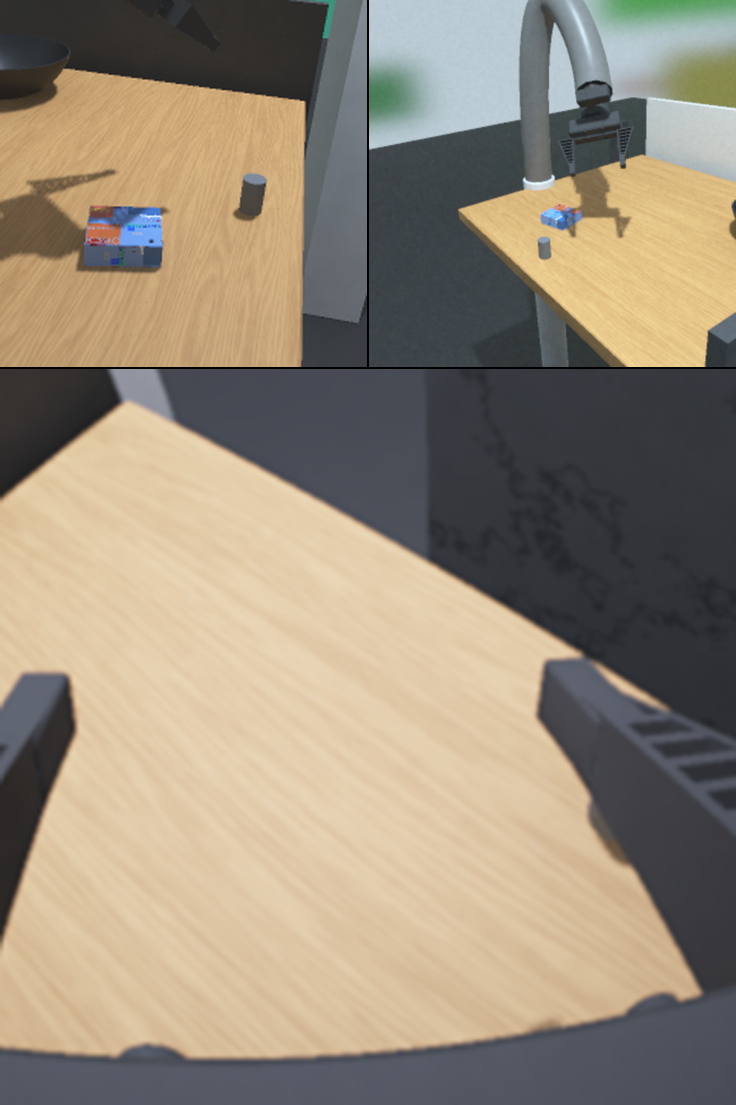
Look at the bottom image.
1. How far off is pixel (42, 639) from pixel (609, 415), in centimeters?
The distance is about 53.0 centimeters.
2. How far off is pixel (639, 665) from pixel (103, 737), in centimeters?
The distance is about 72.0 centimeters.
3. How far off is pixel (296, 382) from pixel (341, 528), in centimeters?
The distance is about 144.2 centimeters.
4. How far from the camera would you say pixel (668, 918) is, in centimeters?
It's roughly 8.9 centimeters from the lens.
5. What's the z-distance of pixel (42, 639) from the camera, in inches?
13.3 inches from the camera.
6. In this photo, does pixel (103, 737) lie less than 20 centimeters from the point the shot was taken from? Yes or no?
no
